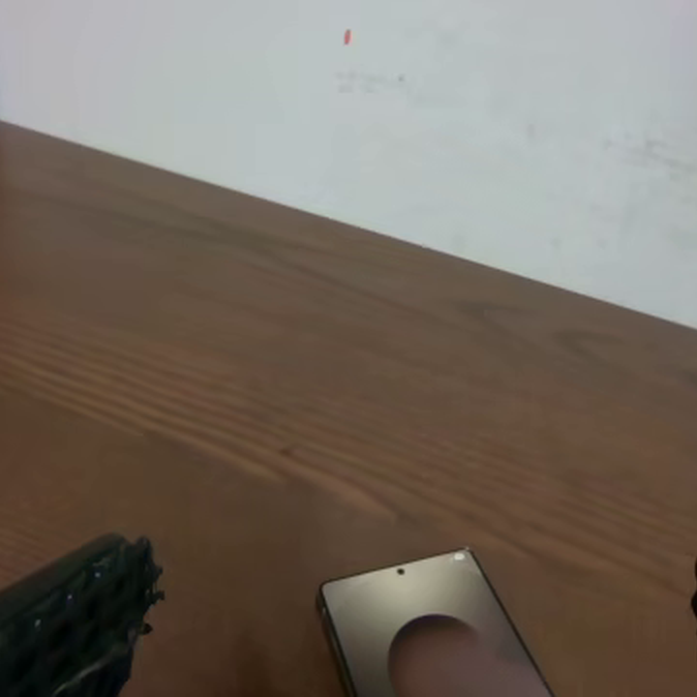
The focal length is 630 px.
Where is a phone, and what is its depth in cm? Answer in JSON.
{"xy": [424, 639], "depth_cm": 26.3}
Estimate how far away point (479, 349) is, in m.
0.483
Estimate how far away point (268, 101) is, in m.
0.598
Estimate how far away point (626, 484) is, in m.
0.388
